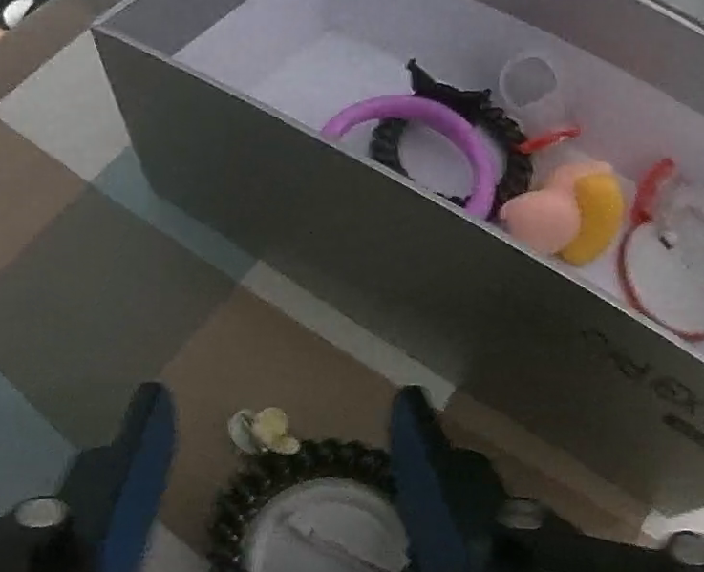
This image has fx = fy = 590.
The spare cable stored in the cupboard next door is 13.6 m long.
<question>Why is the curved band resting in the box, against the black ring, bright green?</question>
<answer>It isn't green; the curved band resting against the black ring is purple.</answer>
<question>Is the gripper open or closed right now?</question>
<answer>It's open.</answer>
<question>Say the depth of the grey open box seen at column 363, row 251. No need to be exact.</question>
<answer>122 mm</answer>
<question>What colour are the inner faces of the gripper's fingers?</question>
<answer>The inner faces of the gripper's fingers are blue.</answer>
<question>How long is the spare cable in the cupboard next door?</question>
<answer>13.6 m</answer>
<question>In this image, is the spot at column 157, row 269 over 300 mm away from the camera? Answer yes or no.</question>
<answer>no</answer>
